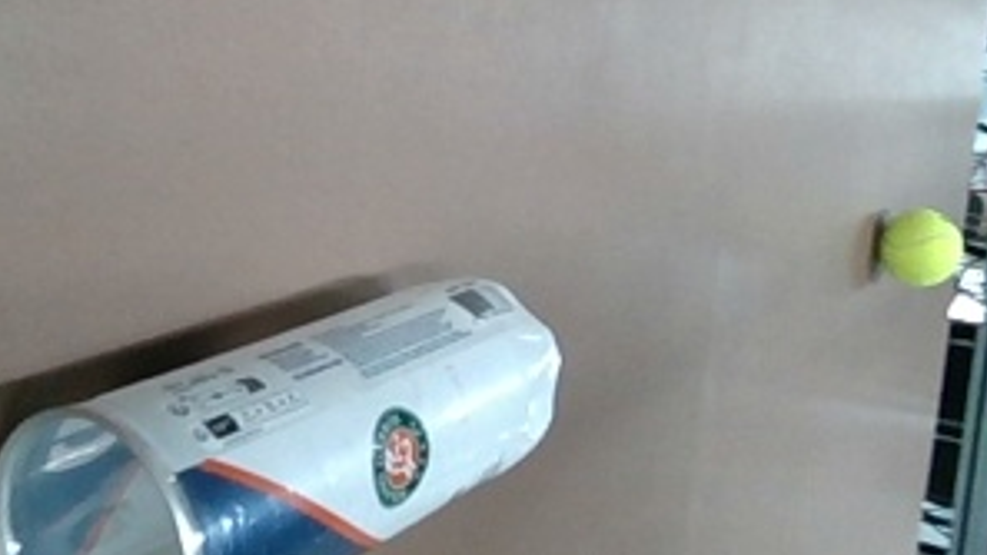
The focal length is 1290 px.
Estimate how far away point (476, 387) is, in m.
0.440
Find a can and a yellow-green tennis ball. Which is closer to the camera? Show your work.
Can: pixel (167, 506), depth ≈ 33.4 cm
Yellow-green tennis ball: pixel (922, 247), depth ≈ 112.2 cm
Depths: 33.4 < 112.2
Closer to the camera: can
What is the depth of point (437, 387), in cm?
42.7
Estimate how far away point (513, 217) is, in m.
0.582
